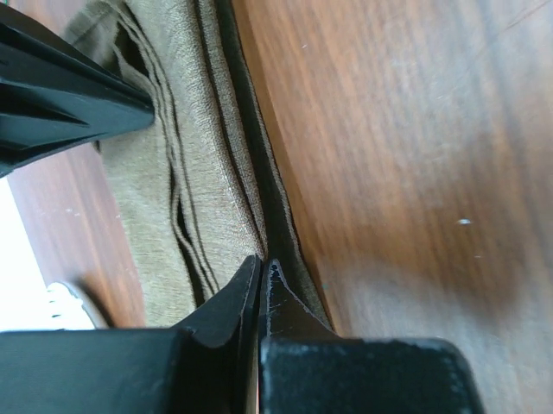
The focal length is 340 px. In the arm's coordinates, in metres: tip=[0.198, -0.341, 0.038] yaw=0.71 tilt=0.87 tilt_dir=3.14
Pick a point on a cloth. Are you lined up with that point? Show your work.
Cloth: pixel (194, 178)
Going straight down, the gripper lands at: (294, 249)
Error right in the image ≈ -0.060 m
Error up in the image ≈ 0.028 m
Image right, in the arm's axes = (cos(yaw), sin(yaw)) = (cos(0.71), sin(0.71)) = (0.758, 0.652)
Image up, in the arm's axes = (-sin(yaw), cos(yaw)) = (-0.652, 0.758)
Move = error right · image right + error up · image up = -0.060 · (0.758, 0.652) + 0.028 · (-0.652, 0.758) = (-0.064, -0.018) m
Goal = tip + move = (0.198, -0.341) + (-0.064, -0.018) = (0.134, -0.359) m
Length of the move = √((-0.064)² + (-0.018)²) = 0.066 m
Lined up (within 0.02 m)? 0.066 ≥ 0.02, so no
